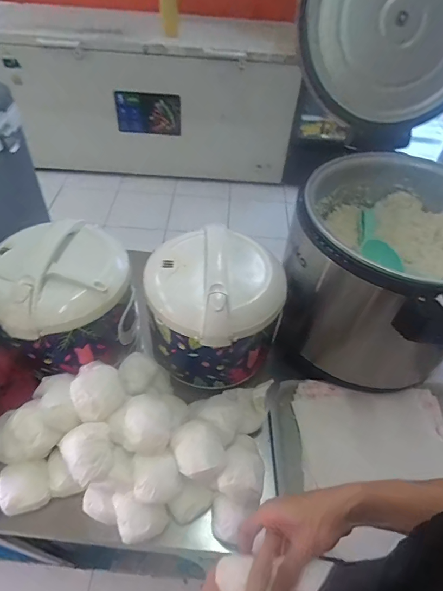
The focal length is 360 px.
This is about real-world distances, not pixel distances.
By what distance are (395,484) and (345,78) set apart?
729mm

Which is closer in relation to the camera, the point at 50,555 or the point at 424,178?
the point at 424,178

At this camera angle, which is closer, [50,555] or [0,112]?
[0,112]

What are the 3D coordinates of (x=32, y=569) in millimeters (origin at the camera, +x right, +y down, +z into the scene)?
(-605, 876, 1127)

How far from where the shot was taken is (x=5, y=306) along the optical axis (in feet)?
1.805

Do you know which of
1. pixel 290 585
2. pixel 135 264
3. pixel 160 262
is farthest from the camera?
pixel 135 264

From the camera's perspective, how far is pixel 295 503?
0.423 m

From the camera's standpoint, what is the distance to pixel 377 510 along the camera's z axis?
410 millimetres

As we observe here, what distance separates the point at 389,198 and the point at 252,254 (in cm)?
33.1

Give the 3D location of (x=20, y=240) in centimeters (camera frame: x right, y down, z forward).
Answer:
(-35.1, -9.5, 63.2)

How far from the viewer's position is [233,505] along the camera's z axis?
53.9 cm

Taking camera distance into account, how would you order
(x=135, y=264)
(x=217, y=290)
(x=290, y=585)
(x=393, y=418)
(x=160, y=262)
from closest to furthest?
(x=290, y=585) → (x=217, y=290) → (x=160, y=262) → (x=393, y=418) → (x=135, y=264)

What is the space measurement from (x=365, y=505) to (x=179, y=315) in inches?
14.13

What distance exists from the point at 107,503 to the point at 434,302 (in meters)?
0.556

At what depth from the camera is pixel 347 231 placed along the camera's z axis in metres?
0.779

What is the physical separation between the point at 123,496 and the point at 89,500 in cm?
6.1

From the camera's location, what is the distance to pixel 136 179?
8.619 ft

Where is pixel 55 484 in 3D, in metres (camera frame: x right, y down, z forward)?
(-0.265, 0.303, 0.568)

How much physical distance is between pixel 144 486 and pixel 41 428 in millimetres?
180

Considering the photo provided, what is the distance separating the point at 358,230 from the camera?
2.551 feet

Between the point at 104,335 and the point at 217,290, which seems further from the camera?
the point at 104,335

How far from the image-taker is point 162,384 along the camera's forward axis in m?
0.661

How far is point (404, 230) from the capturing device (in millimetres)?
750
